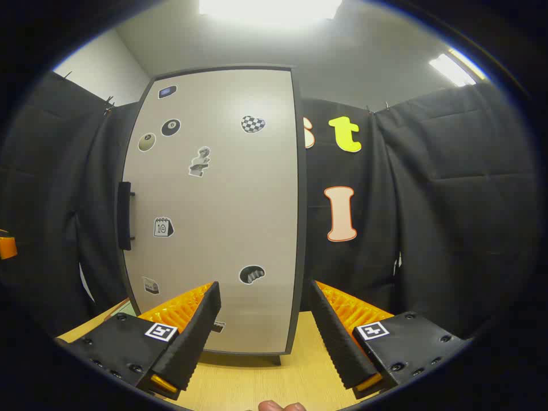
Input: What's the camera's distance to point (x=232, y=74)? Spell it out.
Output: Twelve inches.
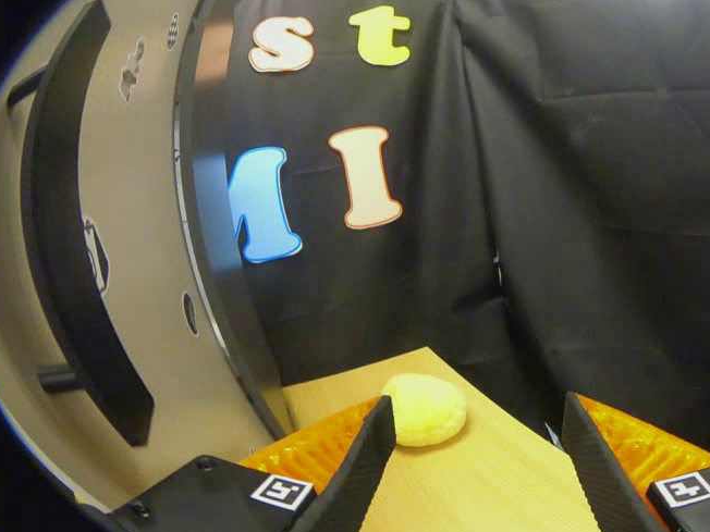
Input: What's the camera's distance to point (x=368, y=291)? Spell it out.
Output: Thirty-eight inches.
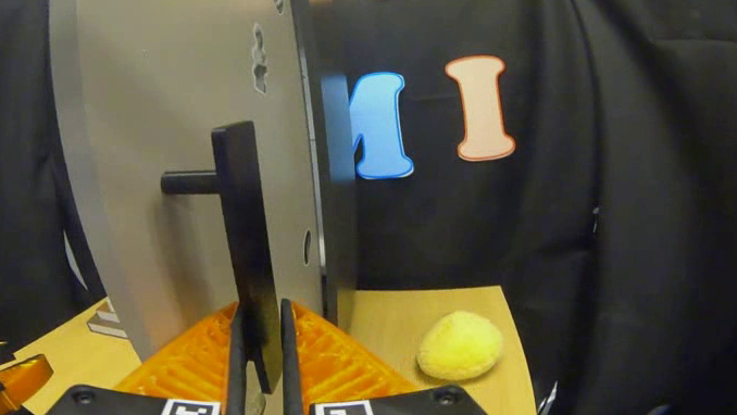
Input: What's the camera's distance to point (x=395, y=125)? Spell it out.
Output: Thirty-four inches.
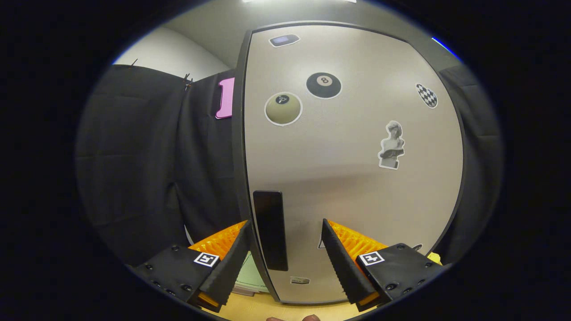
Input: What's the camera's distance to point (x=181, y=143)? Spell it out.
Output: Twenty-seven inches.
